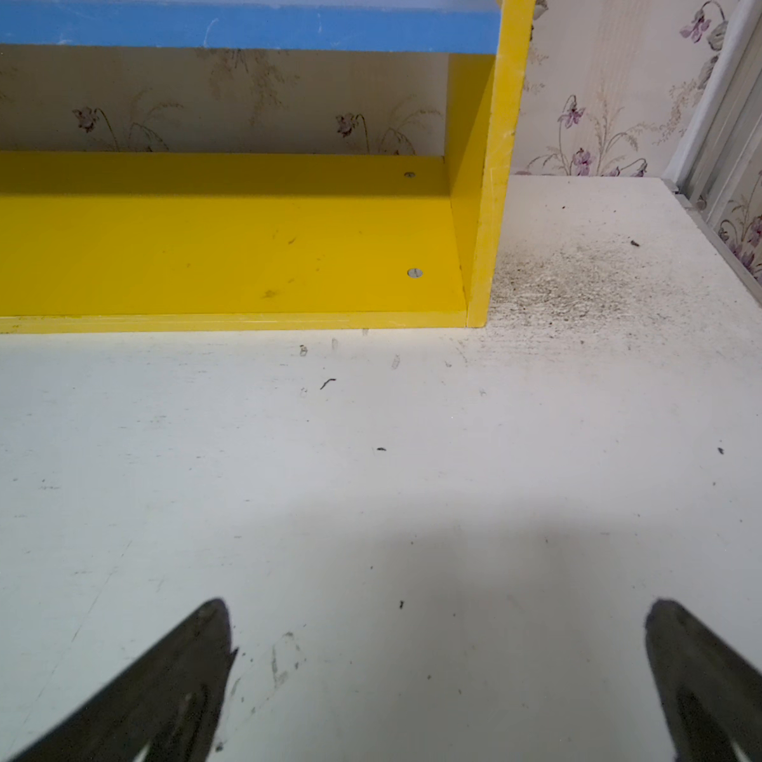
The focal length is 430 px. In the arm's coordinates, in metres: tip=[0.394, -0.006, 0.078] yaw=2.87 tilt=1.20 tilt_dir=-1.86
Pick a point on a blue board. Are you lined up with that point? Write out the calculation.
Blue board: pixel (147, 30)
Where the gripper would land if lowered vertically: (424, 683)
Error right in the picture ≈ -0.101 m
Error up in the picture ≈ 0.161 m
Picture right, in the arm's axes = (cos(yaw), sin(yaw)) = (cos(2.87), sin(2.87)) = (-0.963, 0.268)
Picture up, in the arm's axes = (-sin(yaw), cos(yaw)) = (-0.268, -0.963)
Move = error right × picture right + error up × picture up = -0.101 × (-0.963, 0.268) + 0.161 × (-0.268, -0.963) = (0.054, -0.182) m
Goal = tip + move = (0.394, -0.006) + (0.054, -0.182) = (0.448, -0.188) m
Length of the move = √(0.054² + (-0.182)²) = 0.190 m
Lined up (within 0.02 m)? 0.190 ≥ 0.02, so no
